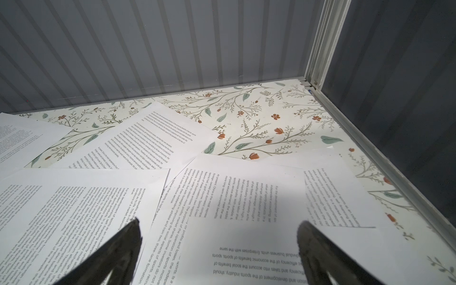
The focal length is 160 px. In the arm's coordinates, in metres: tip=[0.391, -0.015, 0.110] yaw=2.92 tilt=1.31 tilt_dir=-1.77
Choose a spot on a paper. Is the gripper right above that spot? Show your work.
Paper: pixel (157, 140)
Spot straight below the gripper: (226, 271)
Offset right in the picture ≈ -0.124 m
Offset up in the picture ≈ 0.187 m
Picture right, in the arm's axes = (cos(yaw), sin(yaw)) = (cos(2.92), sin(2.92)) = (-0.976, 0.220)
Picture up, in the arm's axes = (-sin(yaw), cos(yaw)) = (-0.220, -0.976)
Move = offset right * picture right + offset up * picture up = -0.124 * (-0.976, 0.220) + 0.187 * (-0.220, -0.976) = (0.080, -0.210) m
Goal = tip + move = (0.391, -0.015) + (0.080, -0.210) = (0.471, -0.225) m
Length of the move = sqrt(0.080^2 + (-0.210)^2) = 0.225 m
Lined up (within 0.02 m)? 0.225 >= 0.02, so no
